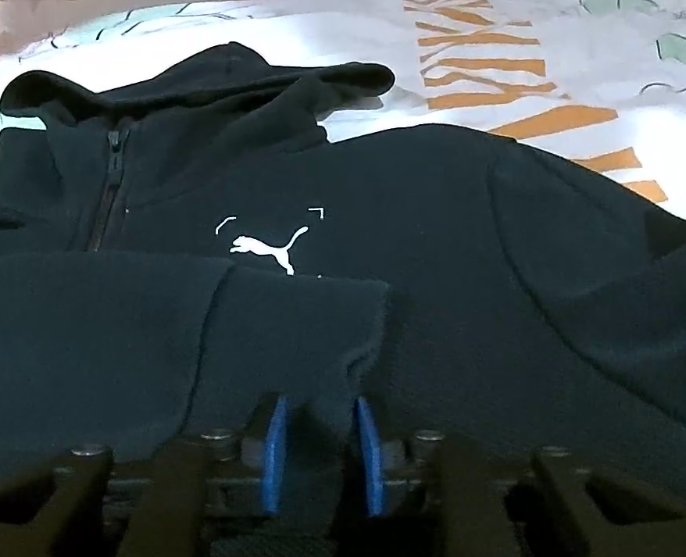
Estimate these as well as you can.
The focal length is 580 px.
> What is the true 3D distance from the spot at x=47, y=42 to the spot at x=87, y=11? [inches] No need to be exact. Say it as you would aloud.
six inches
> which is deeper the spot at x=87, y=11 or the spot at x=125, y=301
the spot at x=87, y=11
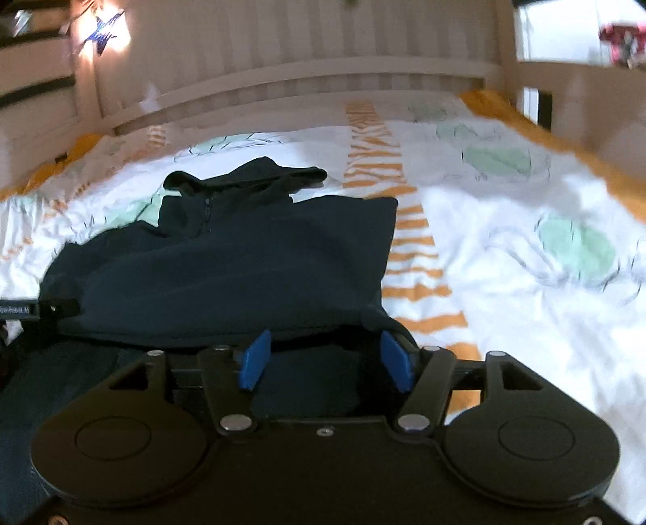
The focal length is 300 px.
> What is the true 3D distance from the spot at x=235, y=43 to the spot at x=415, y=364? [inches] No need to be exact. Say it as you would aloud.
fifty-one inches
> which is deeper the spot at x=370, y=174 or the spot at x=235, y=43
the spot at x=235, y=43
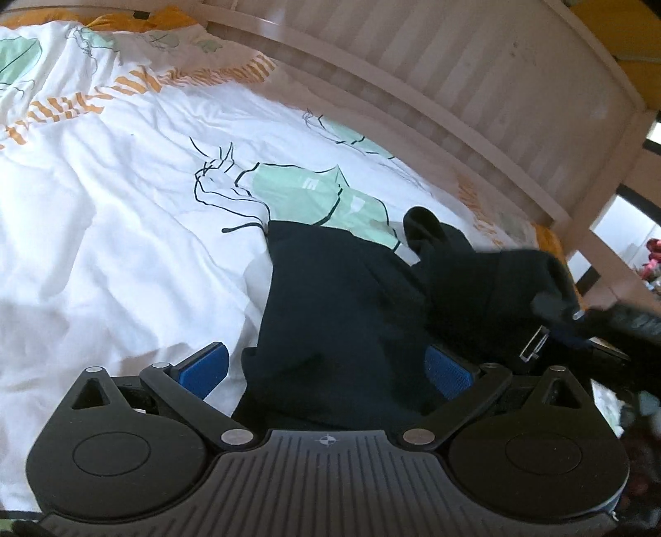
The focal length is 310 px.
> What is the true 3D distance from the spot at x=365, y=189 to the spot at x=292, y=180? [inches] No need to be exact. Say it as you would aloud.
six inches
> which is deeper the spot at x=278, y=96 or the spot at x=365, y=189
the spot at x=278, y=96
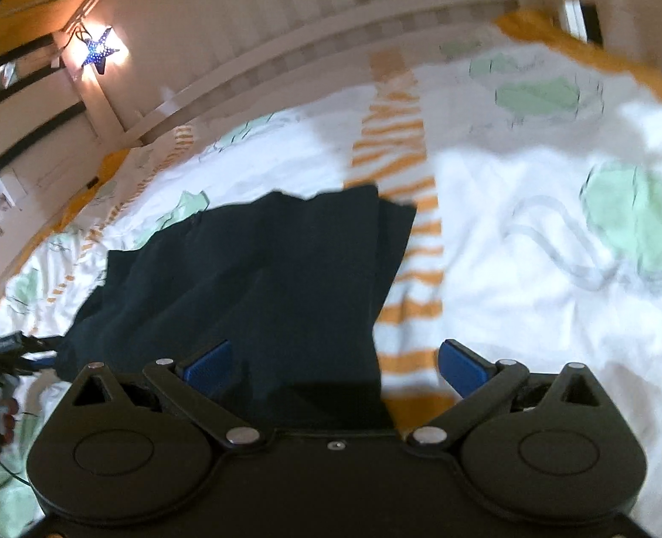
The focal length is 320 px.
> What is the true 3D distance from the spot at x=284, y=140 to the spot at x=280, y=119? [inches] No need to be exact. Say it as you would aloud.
seven inches
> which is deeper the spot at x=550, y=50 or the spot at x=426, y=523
the spot at x=550, y=50
